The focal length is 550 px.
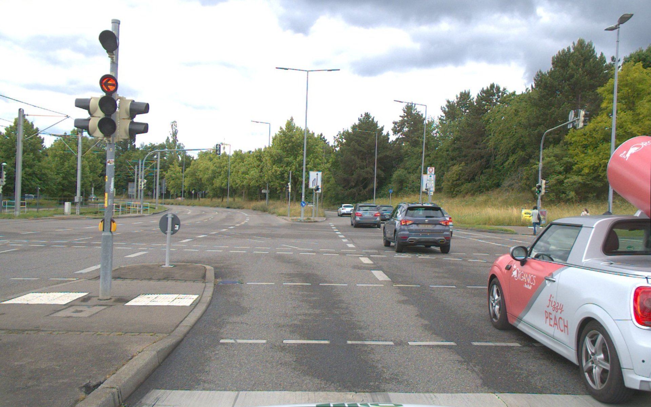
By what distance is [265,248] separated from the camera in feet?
58.6

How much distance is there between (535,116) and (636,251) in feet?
175

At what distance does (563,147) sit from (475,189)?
19.4 metres

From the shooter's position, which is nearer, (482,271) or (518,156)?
(482,271)

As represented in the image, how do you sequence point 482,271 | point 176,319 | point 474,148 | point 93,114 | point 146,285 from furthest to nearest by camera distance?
point 474,148
point 482,271
point 146,285
point 93,114
point 176,319

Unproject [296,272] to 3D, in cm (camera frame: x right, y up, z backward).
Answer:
(-73, -146, -1161)

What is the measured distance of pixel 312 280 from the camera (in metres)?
10.6

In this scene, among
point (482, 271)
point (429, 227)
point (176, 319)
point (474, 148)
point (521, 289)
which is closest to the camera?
point (521, 289)

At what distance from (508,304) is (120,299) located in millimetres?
5434

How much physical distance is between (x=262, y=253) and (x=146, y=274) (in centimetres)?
582

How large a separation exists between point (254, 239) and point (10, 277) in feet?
39.9

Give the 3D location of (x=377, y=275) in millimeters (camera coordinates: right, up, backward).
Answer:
(973, -1495, -11369)

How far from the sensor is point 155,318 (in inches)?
270

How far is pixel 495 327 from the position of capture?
6848 millimetres

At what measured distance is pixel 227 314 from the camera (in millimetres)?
7338

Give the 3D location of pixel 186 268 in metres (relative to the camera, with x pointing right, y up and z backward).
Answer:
(-2.86, -1.30, -10.86)

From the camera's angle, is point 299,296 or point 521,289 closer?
point 521,289

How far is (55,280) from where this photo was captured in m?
9.96

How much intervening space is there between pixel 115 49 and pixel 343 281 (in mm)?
5553

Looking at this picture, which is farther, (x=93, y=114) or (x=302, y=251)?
(x=302, y=251)

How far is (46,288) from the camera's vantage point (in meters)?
9.07

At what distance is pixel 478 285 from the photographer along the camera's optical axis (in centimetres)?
1039

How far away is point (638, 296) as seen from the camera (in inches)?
157
